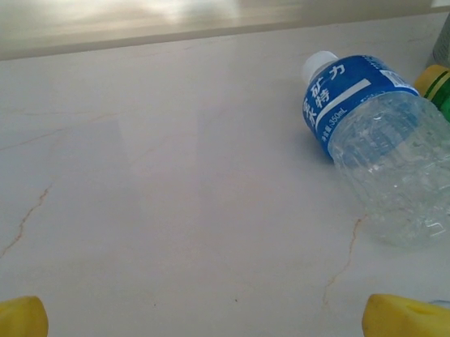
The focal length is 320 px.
For a loop over y counting up from 0 in top-left-origin pixel coordinates, which is reached first, the blue-labelled bottle located at [389, 142] or the small green bottle located at [436, 84]?
A. the blue-labelled bottle
B. the small green bottle
Answer:
B
If the small green bottle located at [436, 84] slid straight away from the gripper, which way would it move across this image, left or right?
A. right
B. left
Answer:
A
Once the photo is flipped top to bottom, which side of the frame holds the blue-labelled bottle located at [389, 142], right or left?
A. left
B. right
Answer:
B
Would turning the camera to the left make the small green bottle located at [436, 84] drift toward the edge of the frame?
A. no
B. yes
Answer:
B
